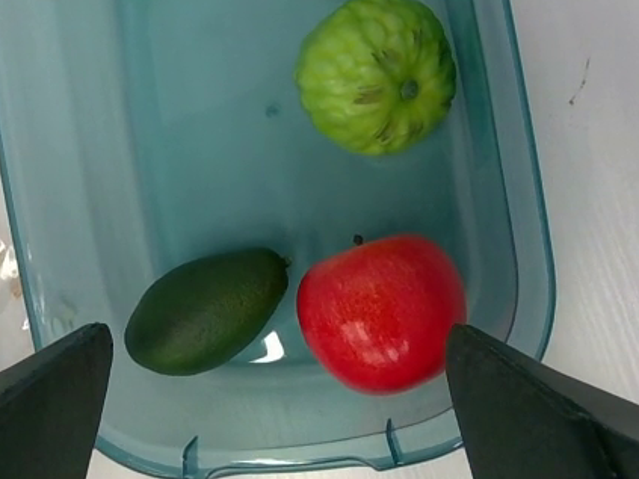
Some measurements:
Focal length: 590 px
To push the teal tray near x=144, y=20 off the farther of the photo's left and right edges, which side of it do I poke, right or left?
left
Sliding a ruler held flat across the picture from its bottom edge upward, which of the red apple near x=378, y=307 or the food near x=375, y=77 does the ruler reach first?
the red apple
